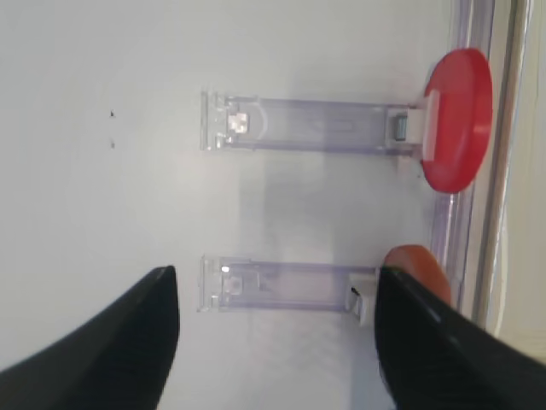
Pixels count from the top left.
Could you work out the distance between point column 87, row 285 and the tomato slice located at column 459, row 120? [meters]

Around 0.27 meters.

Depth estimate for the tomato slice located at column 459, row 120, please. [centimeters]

Around 23 centimeters.

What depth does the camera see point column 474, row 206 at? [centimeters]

Around 30 centimeters.

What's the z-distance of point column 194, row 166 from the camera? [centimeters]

Around 29 centimeters.

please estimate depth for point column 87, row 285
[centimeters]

Around 31 centimeters.

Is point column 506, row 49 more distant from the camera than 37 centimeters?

No.

